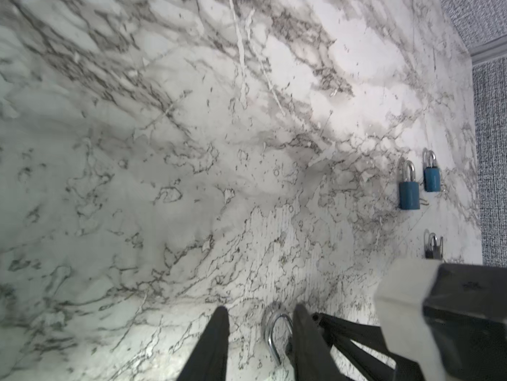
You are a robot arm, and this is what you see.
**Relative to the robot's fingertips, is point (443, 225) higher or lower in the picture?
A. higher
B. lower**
A. higher

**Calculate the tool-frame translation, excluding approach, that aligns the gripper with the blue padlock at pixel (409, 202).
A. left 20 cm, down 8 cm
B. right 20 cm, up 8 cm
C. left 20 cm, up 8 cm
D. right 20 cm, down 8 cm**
D. right 20 cm, down 8 cm

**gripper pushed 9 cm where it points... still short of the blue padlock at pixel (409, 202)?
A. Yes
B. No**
A. Yes

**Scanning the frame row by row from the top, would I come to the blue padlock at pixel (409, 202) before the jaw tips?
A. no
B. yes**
B. yes

